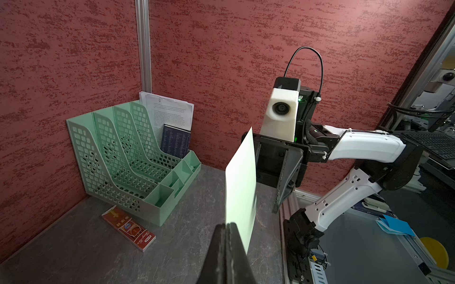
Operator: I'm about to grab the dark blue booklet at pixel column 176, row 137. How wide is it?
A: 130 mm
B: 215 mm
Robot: A
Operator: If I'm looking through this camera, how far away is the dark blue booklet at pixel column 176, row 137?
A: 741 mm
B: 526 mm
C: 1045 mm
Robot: A
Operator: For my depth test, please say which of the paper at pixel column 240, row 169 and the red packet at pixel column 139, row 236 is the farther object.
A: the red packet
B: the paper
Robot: A
